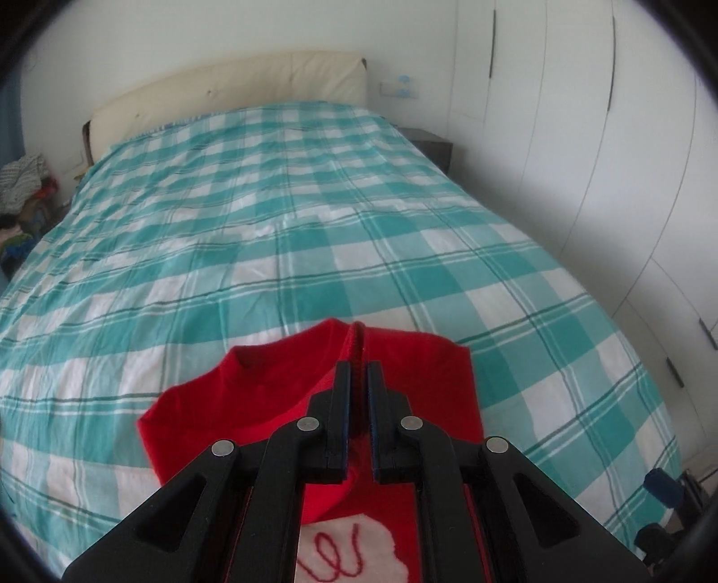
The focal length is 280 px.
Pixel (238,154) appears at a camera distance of 91.0 cm.
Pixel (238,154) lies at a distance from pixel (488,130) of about 134.0 cm.
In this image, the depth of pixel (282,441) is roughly 7.0 cm.
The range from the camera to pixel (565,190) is 91.2 cm.
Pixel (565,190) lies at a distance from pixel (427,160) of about 67.4 cm.
